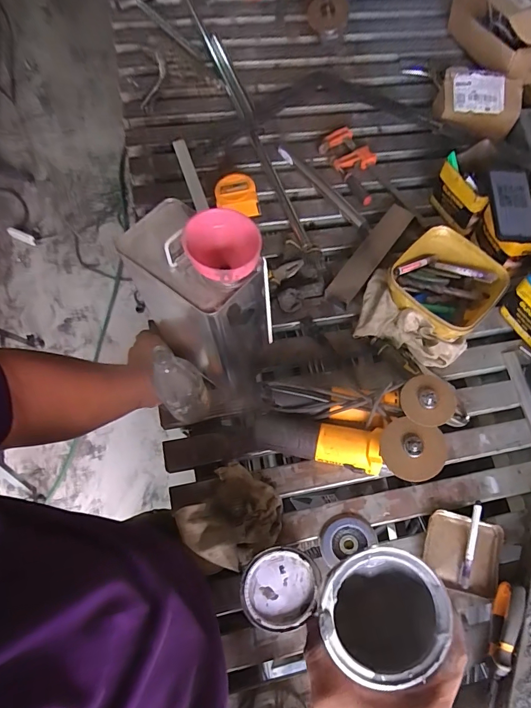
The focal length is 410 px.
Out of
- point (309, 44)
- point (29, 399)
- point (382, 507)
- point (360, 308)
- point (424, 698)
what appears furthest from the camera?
point (309, 44)

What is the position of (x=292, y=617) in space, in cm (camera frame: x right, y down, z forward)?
(3.3, 32.8, 43.4)

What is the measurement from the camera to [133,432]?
1562mm

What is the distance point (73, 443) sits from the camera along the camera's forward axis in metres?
1.56

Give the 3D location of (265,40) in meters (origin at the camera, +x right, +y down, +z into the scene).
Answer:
(0.025, -0.680, 1.164)

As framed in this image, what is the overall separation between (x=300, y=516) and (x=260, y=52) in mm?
1075

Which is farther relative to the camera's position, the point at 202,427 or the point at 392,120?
the point at 392,120

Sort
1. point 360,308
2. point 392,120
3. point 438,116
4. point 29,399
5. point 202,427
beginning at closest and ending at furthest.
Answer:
point 29,399 < point 202,427 < point 360,308 < point 438,116 < point 392,120

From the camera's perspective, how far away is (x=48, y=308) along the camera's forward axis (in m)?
1.90

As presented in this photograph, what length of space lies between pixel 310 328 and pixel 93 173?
71.38 inches

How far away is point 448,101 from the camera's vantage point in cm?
91.3

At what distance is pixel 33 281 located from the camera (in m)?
2.03

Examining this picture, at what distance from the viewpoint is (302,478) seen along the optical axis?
62.5cm

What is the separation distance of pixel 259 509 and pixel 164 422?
22.6 cm

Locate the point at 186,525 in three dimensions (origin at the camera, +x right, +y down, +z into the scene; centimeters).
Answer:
(-11.1, 25.9, 57.0)

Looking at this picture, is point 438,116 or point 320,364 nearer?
point 320,364

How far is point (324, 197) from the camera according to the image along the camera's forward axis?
91.1 centimetres

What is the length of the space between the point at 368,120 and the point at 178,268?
28.10 inches

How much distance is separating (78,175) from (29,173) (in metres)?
0.21

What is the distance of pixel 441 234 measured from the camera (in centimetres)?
74.5

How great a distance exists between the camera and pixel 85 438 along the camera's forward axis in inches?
61.33

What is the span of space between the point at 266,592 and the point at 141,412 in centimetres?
119.0
